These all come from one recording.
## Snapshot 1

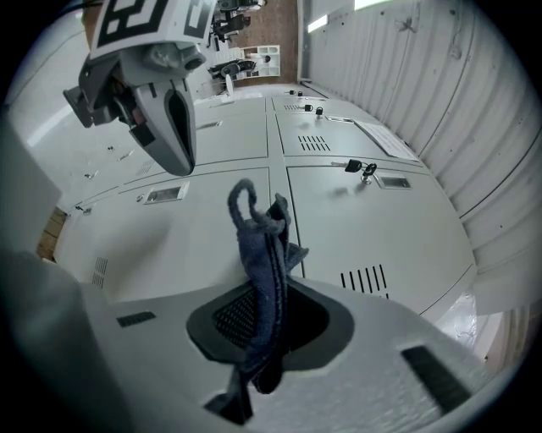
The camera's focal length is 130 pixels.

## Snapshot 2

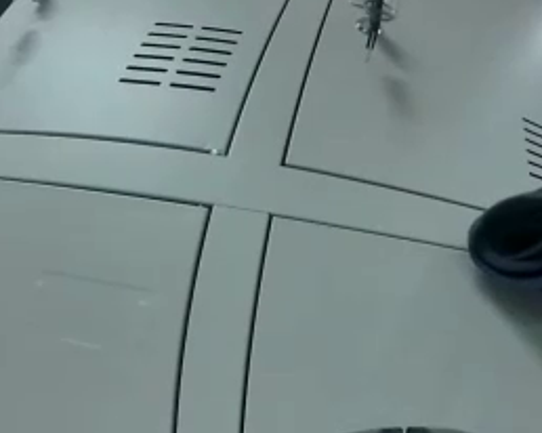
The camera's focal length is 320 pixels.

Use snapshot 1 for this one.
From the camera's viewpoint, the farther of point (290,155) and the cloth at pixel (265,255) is point (290,155).
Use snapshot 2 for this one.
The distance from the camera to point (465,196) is 17.7 cm.
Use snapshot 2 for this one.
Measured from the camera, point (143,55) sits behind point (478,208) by 4.6 cm.
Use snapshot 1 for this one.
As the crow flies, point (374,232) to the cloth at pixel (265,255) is 16.1 cm.
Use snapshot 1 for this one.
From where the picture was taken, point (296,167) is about 21.7 cm away.
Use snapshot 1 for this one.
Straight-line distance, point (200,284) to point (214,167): 20.1 cm.
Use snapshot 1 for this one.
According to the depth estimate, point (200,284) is 12.3 cm from the camera.
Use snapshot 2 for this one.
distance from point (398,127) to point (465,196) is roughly 6.4 cm
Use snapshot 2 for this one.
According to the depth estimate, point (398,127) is 19.6 cm from the camera.
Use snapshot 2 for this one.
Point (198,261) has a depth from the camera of 16.7 cm.
